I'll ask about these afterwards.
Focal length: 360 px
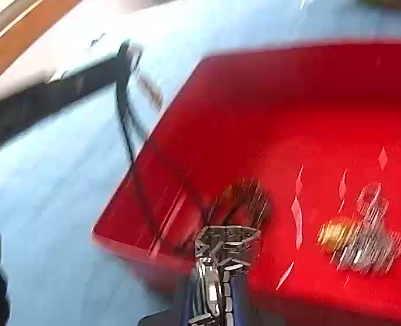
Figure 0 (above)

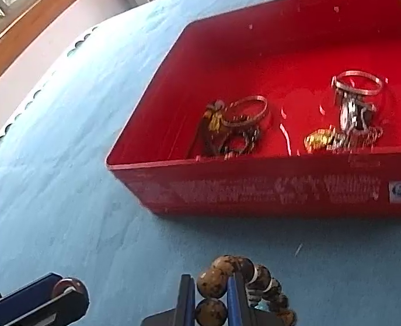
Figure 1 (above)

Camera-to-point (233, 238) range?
0.267 m.
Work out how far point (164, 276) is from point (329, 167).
0.154 m.
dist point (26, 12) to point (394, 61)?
1.673 m.
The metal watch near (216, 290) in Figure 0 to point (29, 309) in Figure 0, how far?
0.303 m.
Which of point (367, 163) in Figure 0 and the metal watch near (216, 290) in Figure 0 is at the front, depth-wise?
The metal watch near (216, 290) in Figure 0.
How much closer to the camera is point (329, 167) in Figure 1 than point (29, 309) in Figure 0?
0.126 m.
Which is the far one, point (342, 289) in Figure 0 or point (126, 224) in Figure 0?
Point (126, 224) in Figure 0.
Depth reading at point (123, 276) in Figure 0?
0.302 m.
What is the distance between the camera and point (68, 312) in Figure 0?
0.301 m.
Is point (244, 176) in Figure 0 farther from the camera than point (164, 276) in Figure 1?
Yes.
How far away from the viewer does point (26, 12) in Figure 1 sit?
1.473 m.
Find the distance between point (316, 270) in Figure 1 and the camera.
0.219 m.
